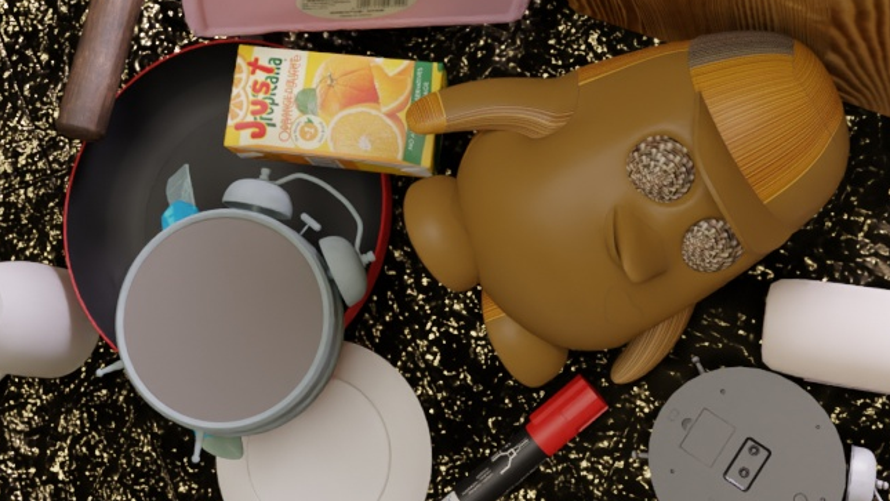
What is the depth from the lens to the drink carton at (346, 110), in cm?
71.2
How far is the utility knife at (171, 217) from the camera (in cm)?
72.9
